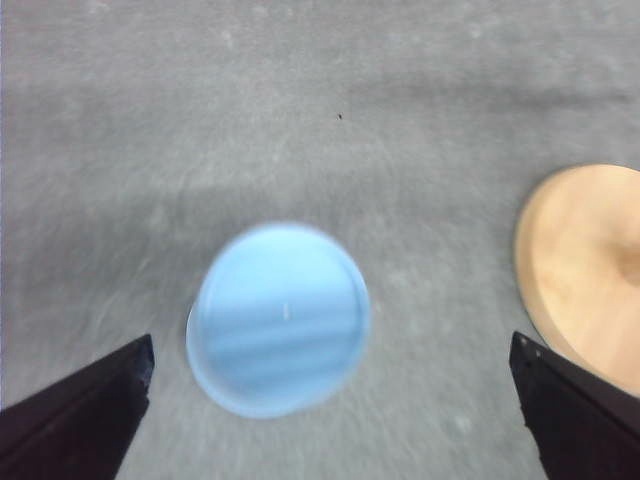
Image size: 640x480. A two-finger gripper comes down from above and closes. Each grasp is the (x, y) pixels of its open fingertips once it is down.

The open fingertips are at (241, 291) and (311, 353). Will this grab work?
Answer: No

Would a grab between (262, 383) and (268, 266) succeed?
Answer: No

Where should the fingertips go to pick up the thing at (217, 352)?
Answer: [[199, 255], [354, 390]]

